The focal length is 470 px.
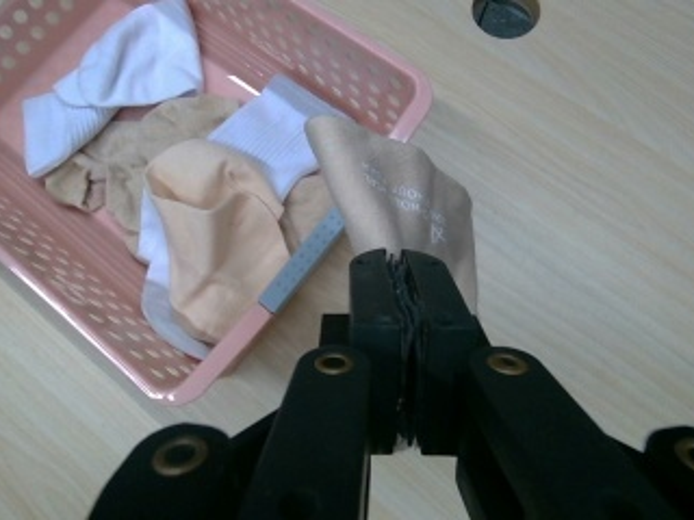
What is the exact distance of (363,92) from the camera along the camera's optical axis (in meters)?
0.294

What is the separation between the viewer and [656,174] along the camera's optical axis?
0.311 m

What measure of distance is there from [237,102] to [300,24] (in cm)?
8.0

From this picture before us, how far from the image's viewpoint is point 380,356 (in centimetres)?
8.0

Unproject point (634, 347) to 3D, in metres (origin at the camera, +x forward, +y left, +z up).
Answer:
(0.287, -0.178, -0.054)

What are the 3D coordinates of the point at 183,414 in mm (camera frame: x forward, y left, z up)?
(299, 104, -98)

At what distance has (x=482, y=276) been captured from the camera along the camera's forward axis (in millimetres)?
304

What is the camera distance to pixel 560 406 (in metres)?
0.061

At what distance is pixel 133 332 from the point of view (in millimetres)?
265

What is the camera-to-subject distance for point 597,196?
0.311m

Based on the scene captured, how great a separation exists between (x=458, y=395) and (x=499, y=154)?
10.89 inches

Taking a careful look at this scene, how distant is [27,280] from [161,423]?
12.0cm

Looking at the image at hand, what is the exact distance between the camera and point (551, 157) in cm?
31.9

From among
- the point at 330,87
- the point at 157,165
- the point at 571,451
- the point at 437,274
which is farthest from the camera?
the point at 330,87

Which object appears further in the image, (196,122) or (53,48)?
(53,48)

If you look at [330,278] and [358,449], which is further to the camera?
[330,278]

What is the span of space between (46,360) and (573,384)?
341mm
